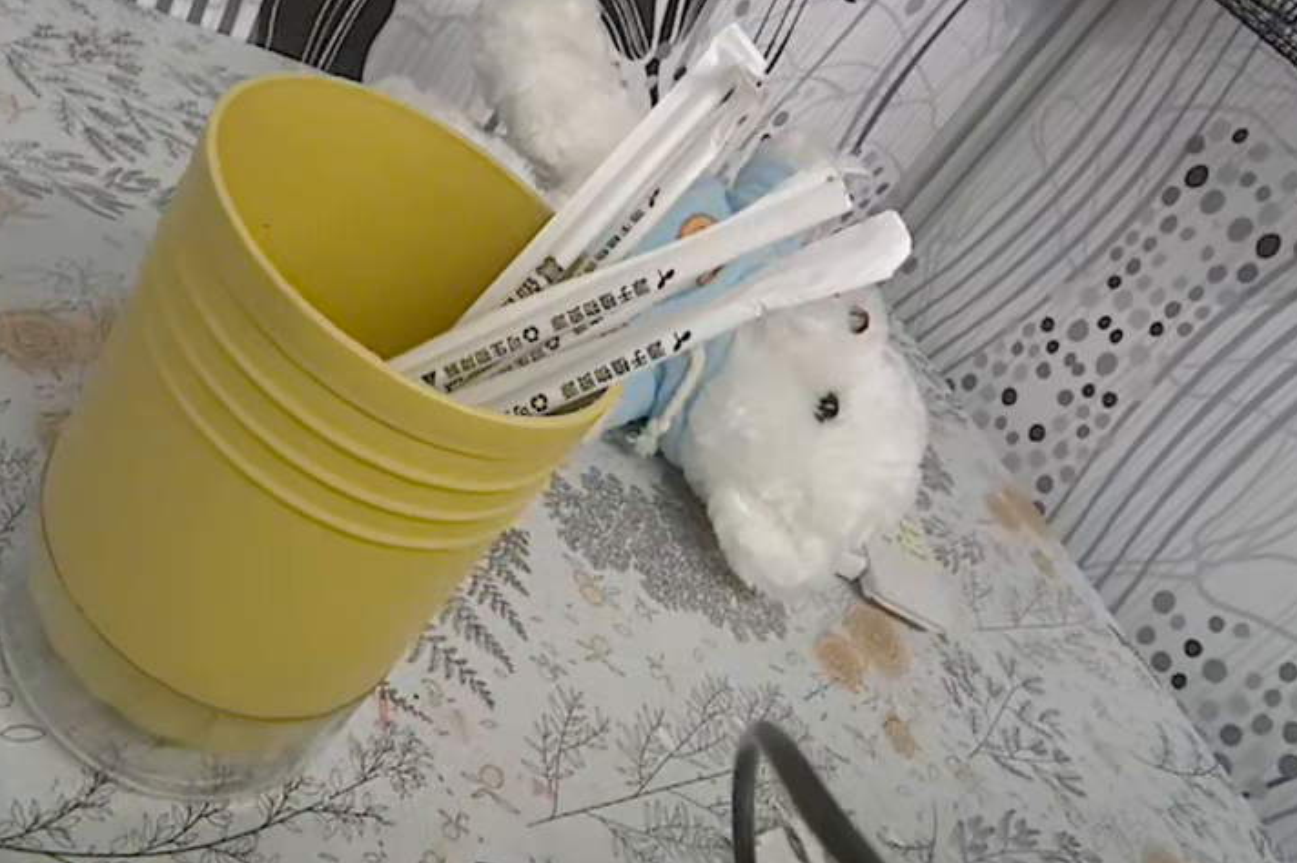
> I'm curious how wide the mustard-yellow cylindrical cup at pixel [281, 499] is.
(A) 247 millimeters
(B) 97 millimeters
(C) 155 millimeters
B
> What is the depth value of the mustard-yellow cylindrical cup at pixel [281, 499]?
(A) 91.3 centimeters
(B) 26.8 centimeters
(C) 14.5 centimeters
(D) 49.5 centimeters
B
